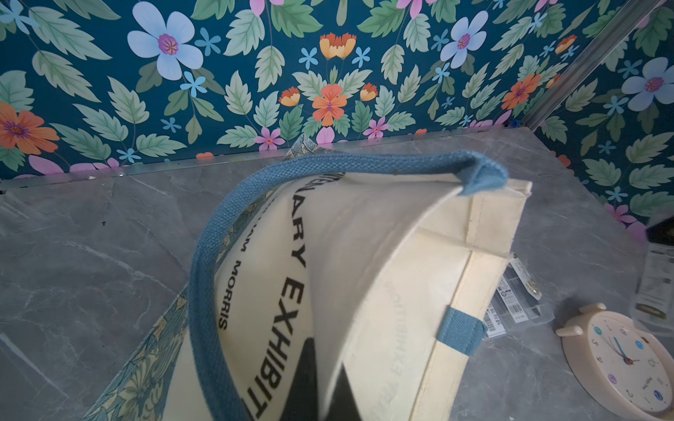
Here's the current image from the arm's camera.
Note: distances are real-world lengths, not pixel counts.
1. dist the spot at pixel (598, 307) to the spot at pixel (294, 112)? A rough figure will do. Tell me briefly.
Estimated: 588 mm.
2. Can you measure the spot at pixel (552, 180) to the spot at pixel (151, 208)? A rough figure will do. Tell me briefly.
Best guess: 820 mm.
3. Range to the spot at pixel (151, 208)? A rough figure will do. Tell me briefly.
387 mm, roughly.
4. Which is at a greater distance from the camera, the spot at pixel (43, 107) or the spot at pixel (67, 395)? Tell me briefly.
Probably the spot at pixel (43, 107).
5. Let me know the depth of the spot at pixel (552, 180). A rough figure will do. Answer in a sentence.
The spot at pixel (552, 180) sits about 571 mm away.
6. Estimate depth: the spot at pixel (294, 112). A rough figure will do. Tell me briefly.
About 460 mm.
7. Tell me the distance from the viewpoint to the spot at pixel (111, 360). A rough figure will do. Answer in a sentence.
I'd say 276 mm.
